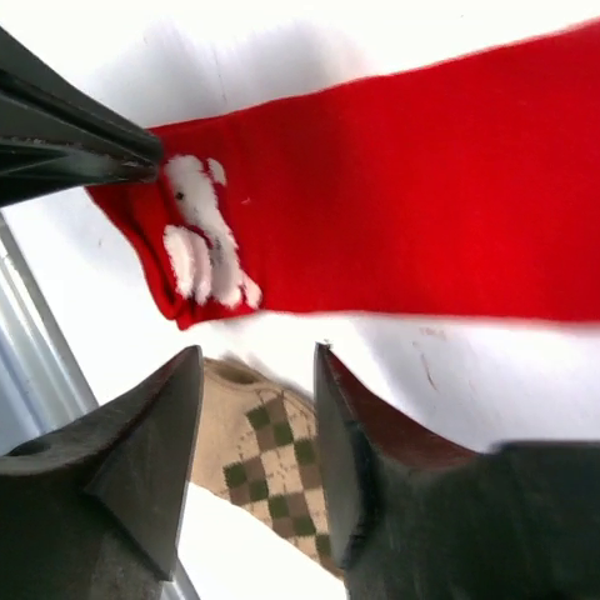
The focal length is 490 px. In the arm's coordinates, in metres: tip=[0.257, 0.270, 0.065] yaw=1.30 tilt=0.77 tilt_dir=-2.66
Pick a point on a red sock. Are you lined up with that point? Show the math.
Red sock: at (486, 184)
Where the gripper would land if it went straight down: (332, 310)
Error right in the picture ≈ 0.050 m
Error up in the picture ≈ 0.051 m
Picture right, in the arm's axes = (cos(yaw), sin(yaw)) = (cos(1.30), sin(1.30)) = (0.267, 0.964)
Picture up, in the arm's axes = (-sin(yaw), cos(yaw)) = (-0.964, 0.267)
Move = error right × picture right + error up × picture up = 0.050 × (0.267, 0.964) + 0.051 × (-0.964, 0.267) = (-0.036, 0.062) m
Goal = tip + move = (0.257, 0.270) + (-0.036, 0.062) = (0.221, 0.332) m
Distance to move = √((-0.036)² + 0.062²) = 0.072 m
Lined up (within 0.02 m)? 0.072 ≥ 0.02, so no
